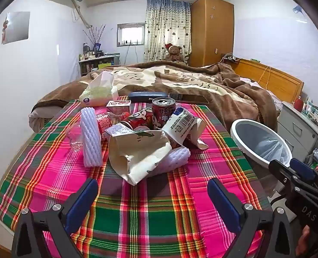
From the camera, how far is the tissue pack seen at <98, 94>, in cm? 43.1 cm
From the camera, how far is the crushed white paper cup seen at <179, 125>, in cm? 23.2 cm
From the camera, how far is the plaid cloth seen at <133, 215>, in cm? 15.0 cm
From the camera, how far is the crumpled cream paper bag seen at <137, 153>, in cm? 18.7 cm
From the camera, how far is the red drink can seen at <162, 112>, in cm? 26.1 cm
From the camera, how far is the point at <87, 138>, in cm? 20.6 cm
